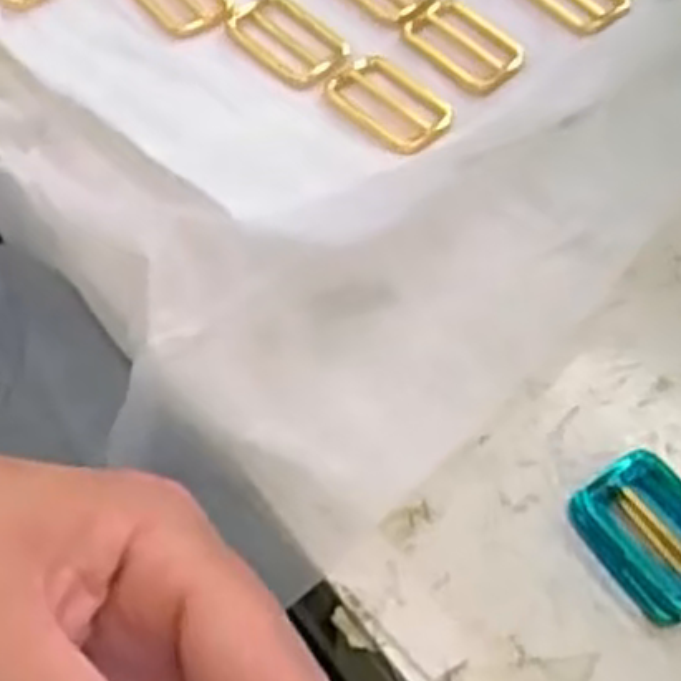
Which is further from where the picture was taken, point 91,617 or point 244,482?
point 244,482

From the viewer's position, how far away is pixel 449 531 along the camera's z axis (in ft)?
1.174

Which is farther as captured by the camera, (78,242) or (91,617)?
(78,242)

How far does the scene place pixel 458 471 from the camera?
0.366 meters

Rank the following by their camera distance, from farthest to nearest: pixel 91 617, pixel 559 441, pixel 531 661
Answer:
1. pixel 559 441
2. pixel 531 661
3. pixel 91 617

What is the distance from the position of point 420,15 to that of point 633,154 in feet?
0.347

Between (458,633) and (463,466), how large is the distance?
0.160ft

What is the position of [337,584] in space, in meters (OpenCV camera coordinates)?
(-0.001, 0.066, 0.345)

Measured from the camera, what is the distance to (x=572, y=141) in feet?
1.397

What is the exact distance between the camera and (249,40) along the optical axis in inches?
17.77

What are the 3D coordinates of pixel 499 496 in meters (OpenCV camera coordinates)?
(0.046, 0.045, 0.365)

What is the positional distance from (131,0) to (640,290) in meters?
0.217

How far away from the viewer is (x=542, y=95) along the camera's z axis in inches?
17.45

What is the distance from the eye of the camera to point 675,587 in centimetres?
34.6

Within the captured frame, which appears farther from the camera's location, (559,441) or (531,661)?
(559,441)

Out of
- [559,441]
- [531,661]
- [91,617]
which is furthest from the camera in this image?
[559,441]

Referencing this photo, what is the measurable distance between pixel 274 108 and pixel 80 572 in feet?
0.737

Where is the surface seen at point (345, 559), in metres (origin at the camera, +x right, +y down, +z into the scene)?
(0.001, 0.060, 0.349)

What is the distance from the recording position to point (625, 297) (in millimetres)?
405

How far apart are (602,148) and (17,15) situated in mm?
220

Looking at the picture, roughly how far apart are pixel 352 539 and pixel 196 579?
10.1 cm

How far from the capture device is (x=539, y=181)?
1.347ft

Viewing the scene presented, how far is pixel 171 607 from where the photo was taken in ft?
0.836
